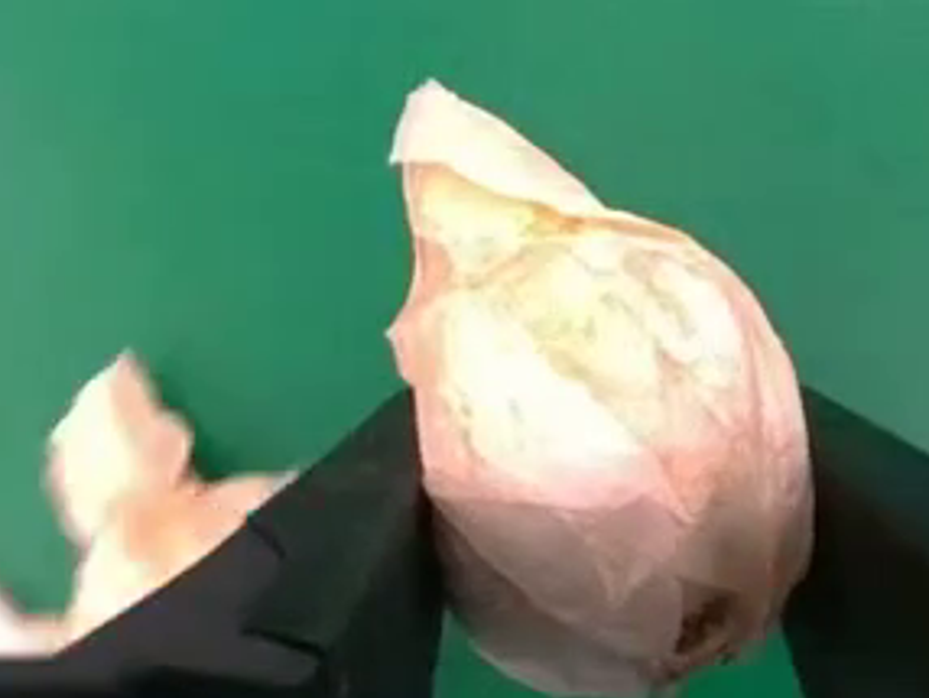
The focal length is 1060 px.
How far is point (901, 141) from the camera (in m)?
0.16
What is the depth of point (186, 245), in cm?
18.4
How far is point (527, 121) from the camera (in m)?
0.17
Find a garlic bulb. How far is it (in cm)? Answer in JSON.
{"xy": [602, 433], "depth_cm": 8.6}
